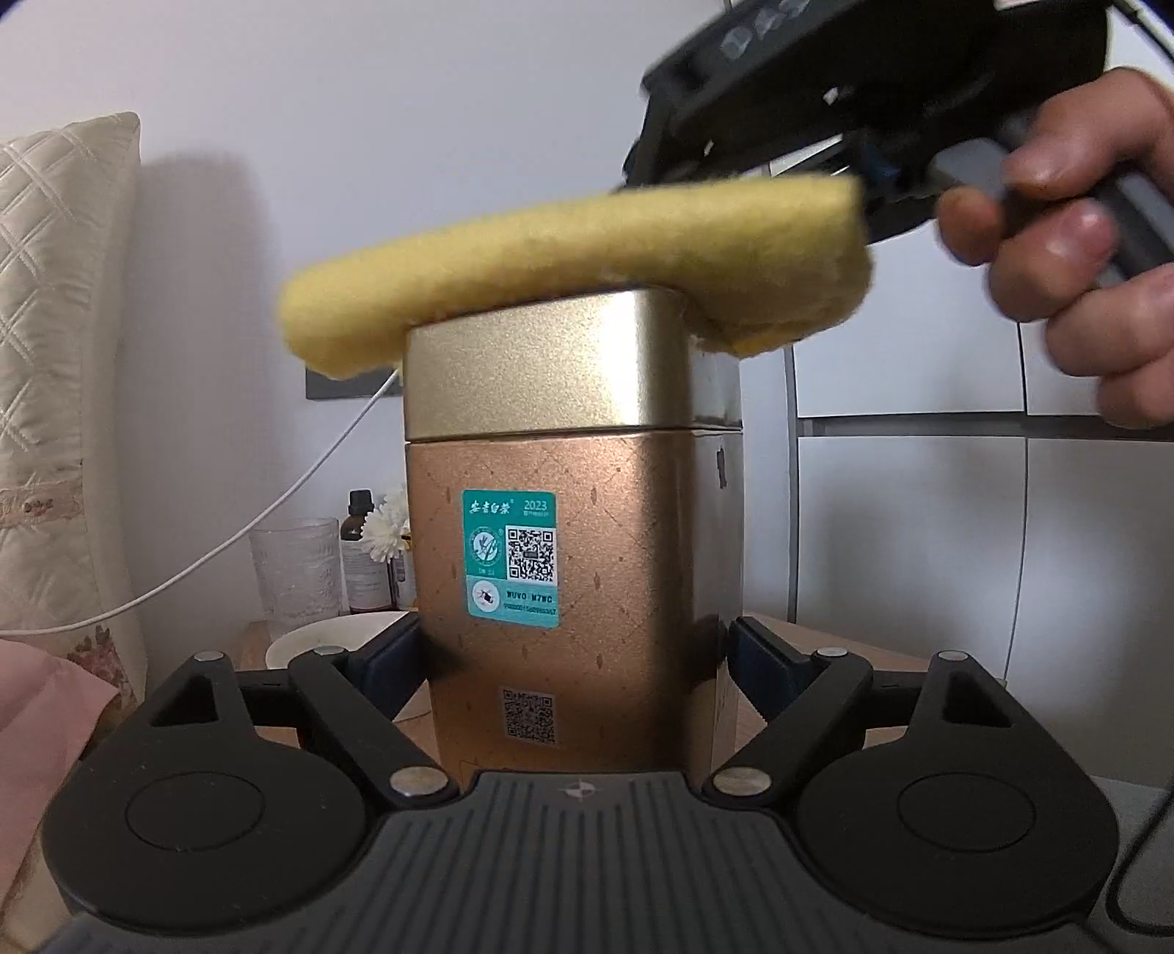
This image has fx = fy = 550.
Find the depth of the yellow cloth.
10.1 centimetres
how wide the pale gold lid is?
2.6 centimetres
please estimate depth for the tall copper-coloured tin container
10.6 centimetres
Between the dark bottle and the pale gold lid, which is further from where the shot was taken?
The dark bottle
